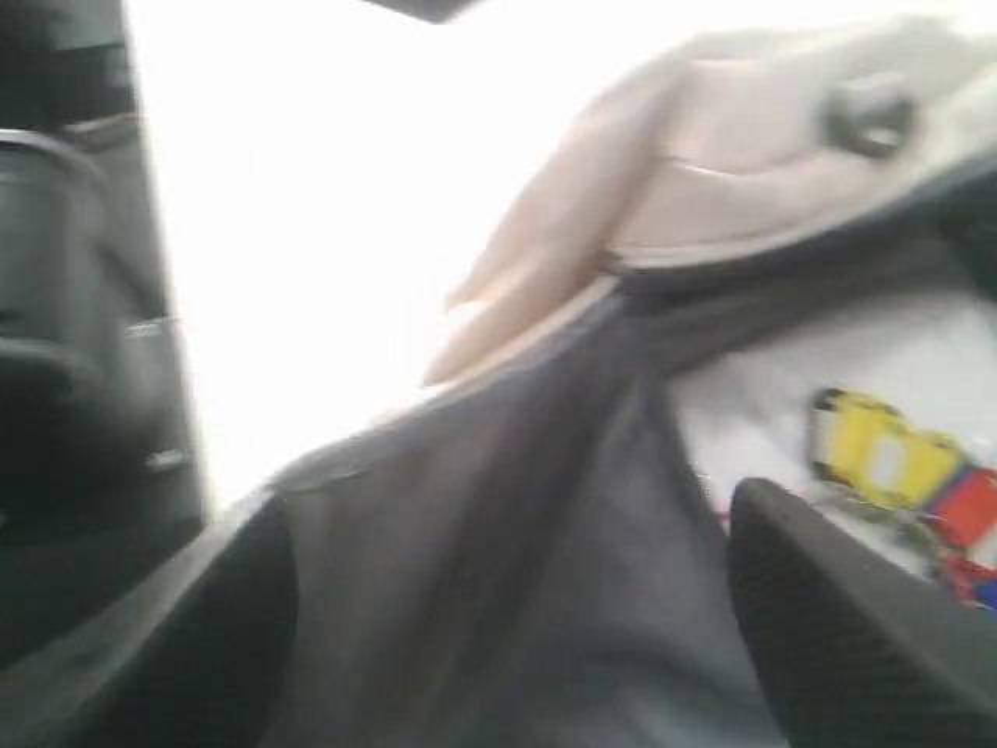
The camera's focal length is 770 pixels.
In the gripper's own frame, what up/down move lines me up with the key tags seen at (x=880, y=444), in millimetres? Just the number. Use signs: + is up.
-93
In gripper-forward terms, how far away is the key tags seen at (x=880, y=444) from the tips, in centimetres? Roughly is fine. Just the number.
21
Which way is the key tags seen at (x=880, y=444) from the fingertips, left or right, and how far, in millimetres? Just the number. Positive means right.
+175
